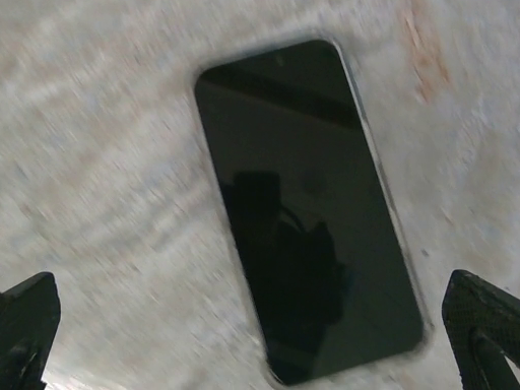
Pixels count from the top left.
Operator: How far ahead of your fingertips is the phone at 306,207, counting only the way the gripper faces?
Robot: roughly 8 cm
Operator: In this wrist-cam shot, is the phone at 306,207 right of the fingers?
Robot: yes
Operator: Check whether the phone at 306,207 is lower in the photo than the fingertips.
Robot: no
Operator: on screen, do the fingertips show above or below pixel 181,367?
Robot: above
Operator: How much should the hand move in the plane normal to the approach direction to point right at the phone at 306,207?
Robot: 2 cm right; 3 cm down
